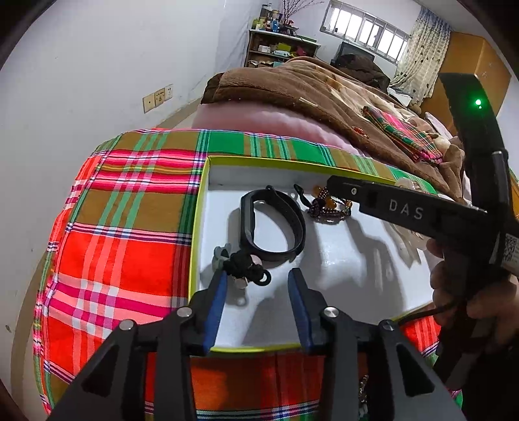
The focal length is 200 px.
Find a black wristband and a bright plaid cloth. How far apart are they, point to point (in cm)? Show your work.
Black wristband: at (282, 202), depth: about 17.1 cm
Bright plaid cloth: at (119, 247), depth: about 13.4 cm
Gap across the image: about 13.9 cm
Depth gap = 17.1 - 13.4 = 3.7 cm
Distance = sqrt(gap across the image^2 + depth gap^2) = sqrt(13.9^2 + 3.7^2) = 14.4 cm
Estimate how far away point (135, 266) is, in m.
0.129
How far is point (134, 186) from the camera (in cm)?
17.2
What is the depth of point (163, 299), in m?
0.122
